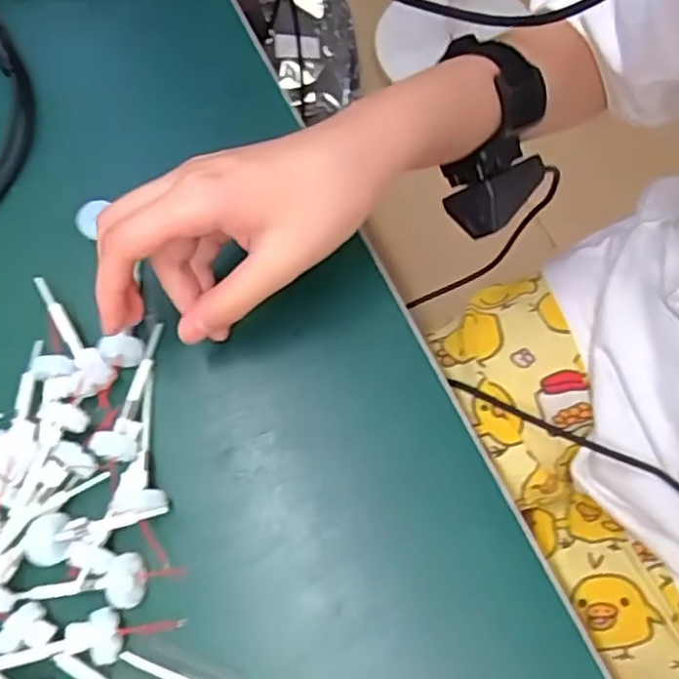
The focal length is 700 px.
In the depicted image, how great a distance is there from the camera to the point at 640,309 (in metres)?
0.460

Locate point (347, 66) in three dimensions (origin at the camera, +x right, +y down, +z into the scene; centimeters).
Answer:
(1.6, -53.0, 133.5)

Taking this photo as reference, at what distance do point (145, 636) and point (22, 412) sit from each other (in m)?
0.112

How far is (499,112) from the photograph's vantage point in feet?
1.151

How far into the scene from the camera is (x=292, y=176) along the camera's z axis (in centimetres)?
29.0

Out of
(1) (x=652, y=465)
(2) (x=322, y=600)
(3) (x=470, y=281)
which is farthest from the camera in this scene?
(3) (x=470, y=281)

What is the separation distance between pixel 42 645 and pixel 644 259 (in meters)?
0.414

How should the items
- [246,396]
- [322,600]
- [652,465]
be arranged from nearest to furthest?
1. [322,600]
2. [246,396]
3. [652,465]

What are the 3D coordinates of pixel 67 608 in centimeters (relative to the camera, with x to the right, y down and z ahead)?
(-11.4, 11.2, 30.8)

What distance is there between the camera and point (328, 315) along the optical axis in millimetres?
350

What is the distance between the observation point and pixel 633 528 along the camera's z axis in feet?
1.540

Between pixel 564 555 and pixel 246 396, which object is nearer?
pixel 246 396

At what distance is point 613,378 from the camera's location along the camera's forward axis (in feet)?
1.529

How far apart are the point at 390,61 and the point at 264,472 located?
104.2cm

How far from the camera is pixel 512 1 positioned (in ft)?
4.198

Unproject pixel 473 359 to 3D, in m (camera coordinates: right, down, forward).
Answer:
(0.091, 0.013, 0.476)

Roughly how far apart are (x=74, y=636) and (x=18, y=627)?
0.089ft

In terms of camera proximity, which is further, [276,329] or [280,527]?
[276,329]

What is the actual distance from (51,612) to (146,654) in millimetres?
45

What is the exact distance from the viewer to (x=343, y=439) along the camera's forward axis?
33.2cm

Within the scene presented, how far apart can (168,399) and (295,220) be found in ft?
0.357

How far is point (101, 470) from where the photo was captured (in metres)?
0.325

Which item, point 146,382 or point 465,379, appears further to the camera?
point 465,379
